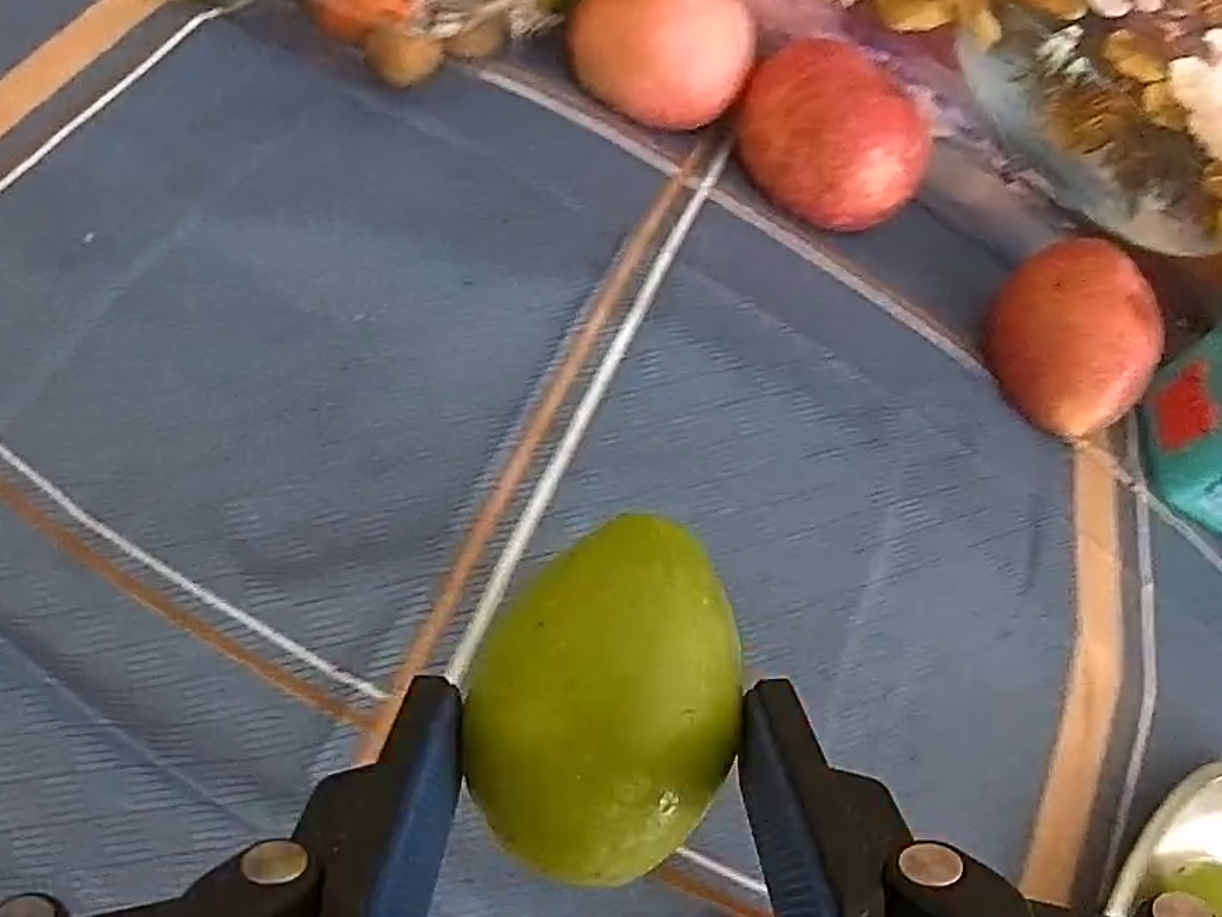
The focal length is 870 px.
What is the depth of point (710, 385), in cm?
27.4
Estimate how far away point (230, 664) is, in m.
0.188
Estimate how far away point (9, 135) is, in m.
0.227
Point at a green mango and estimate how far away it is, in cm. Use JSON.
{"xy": [601, 699], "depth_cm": 10.2}
